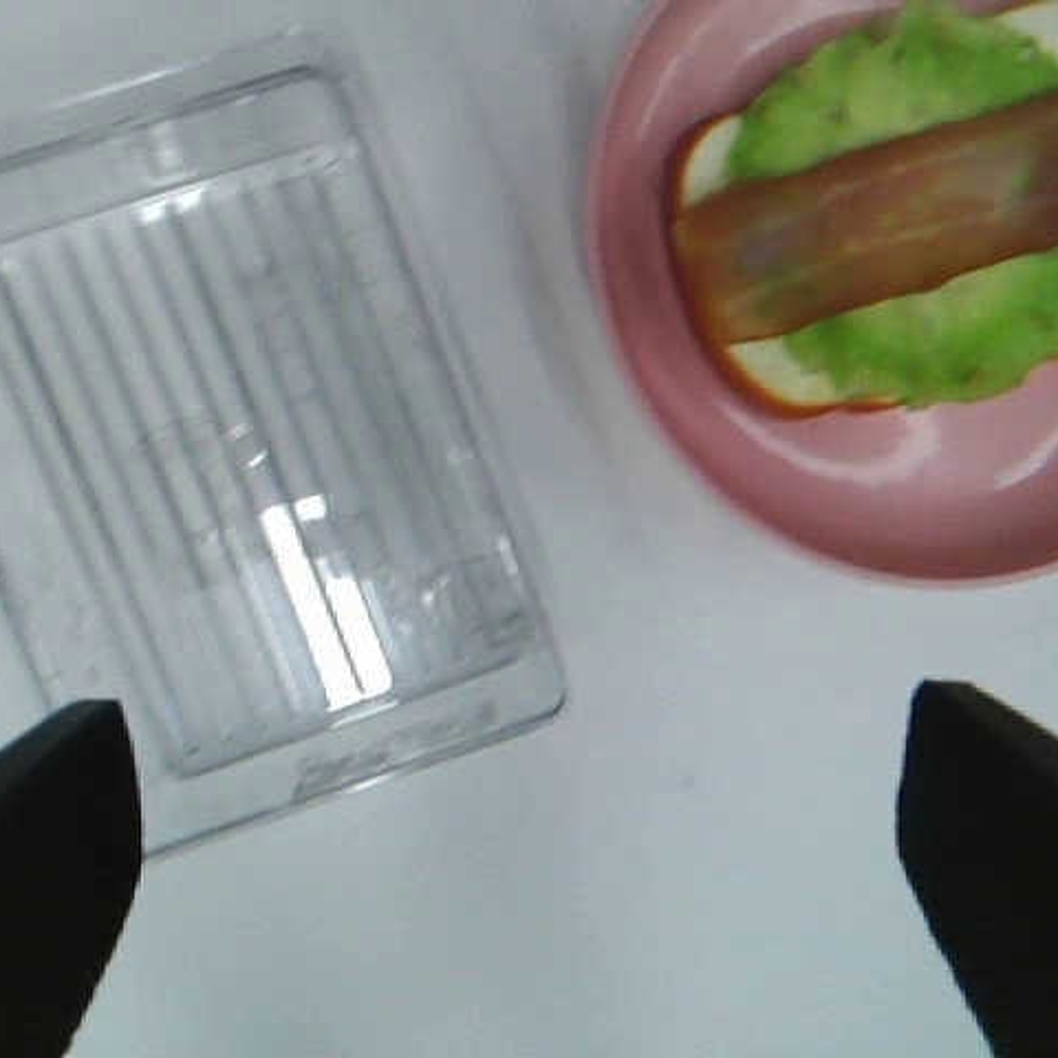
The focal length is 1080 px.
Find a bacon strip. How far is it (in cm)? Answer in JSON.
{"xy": [893, 219], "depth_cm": 30.9}
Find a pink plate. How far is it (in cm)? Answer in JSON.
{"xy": [1010, 486], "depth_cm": 34.4}
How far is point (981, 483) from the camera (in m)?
0.344
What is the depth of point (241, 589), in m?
0.335
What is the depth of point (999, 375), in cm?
32.1
